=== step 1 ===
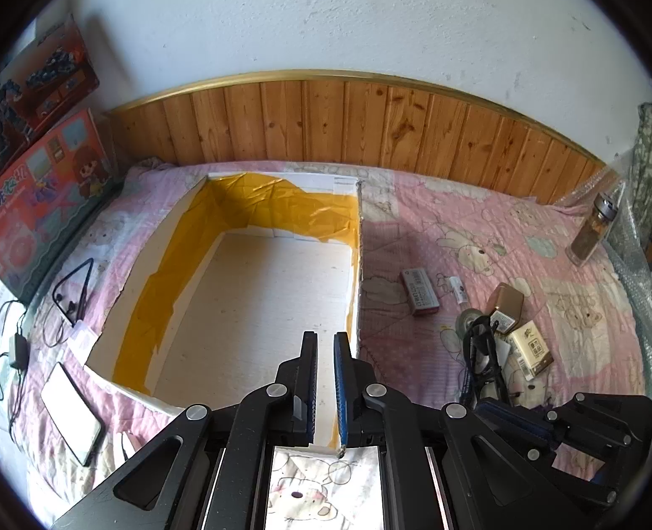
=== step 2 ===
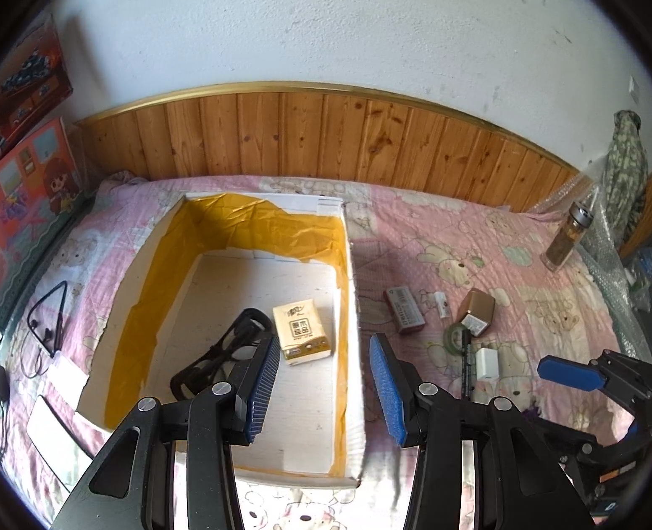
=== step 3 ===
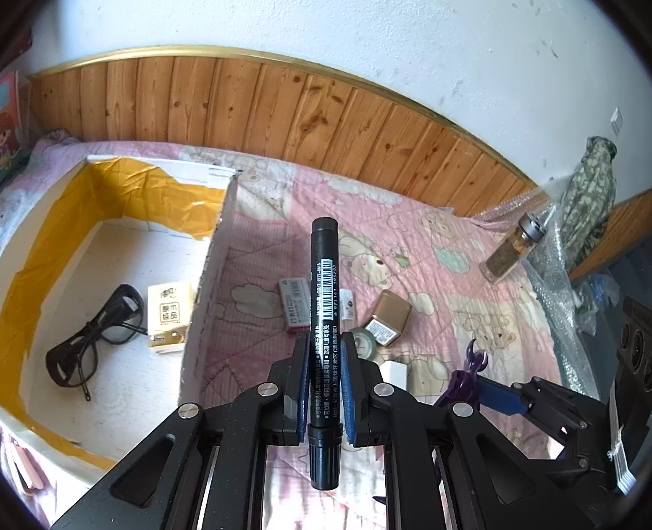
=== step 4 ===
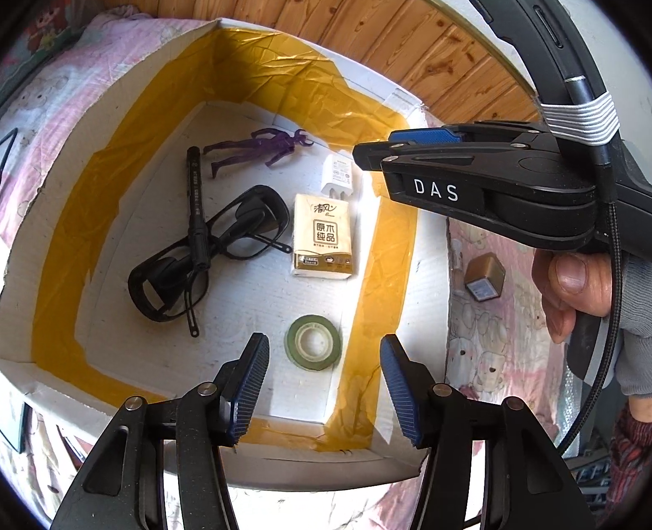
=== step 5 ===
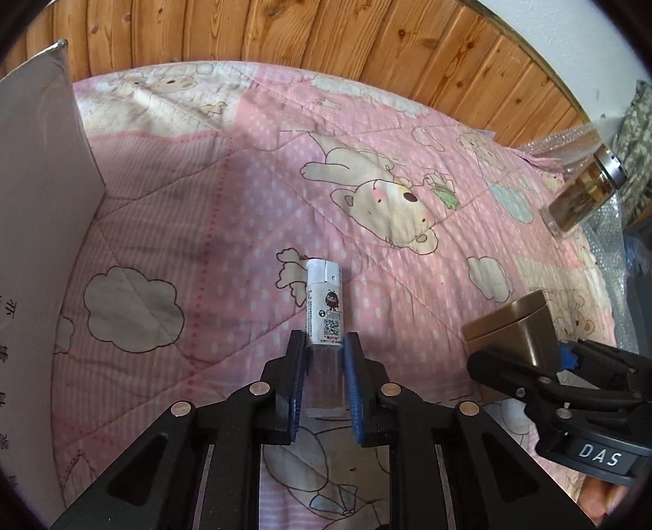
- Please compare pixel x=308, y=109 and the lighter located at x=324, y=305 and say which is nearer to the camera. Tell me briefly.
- That's the lighter located at x=324, y=305.
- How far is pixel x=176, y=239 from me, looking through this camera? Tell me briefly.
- Roughly 131 millimeters from the viewpoint.
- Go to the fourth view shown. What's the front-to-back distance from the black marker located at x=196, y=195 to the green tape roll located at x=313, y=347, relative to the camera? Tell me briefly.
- It's 31 millimeters farther away.
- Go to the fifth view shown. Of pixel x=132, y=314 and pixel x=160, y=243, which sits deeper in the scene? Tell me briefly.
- Pixel x=160, y=243 is more distant.
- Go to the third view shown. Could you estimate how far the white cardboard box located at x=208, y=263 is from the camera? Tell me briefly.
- That's 177 millimeters.
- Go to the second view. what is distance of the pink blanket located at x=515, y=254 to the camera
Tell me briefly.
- About 485 millimeters from the camera.
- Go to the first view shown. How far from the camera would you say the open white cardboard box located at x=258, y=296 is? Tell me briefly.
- 339 millimeters, roughly.
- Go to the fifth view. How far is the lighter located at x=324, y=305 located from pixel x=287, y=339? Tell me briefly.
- The distance is about 26 millimeters.
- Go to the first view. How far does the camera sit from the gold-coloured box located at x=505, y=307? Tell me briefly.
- I'd say 282 millimeters.
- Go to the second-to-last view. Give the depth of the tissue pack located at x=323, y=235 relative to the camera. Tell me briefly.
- 225 millimeters or so.
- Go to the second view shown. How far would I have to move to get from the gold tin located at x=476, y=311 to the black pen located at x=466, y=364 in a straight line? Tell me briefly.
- It comes to 75 millimeters.
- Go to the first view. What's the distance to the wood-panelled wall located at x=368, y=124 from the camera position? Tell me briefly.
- The camera is 510 millimeters from the wood-panelled wall located at x=368, y=124.
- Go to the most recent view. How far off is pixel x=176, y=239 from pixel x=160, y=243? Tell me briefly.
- Looks like 11 millimeters.
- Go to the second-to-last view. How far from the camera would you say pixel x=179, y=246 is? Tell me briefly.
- Depth: 189 millimeters.
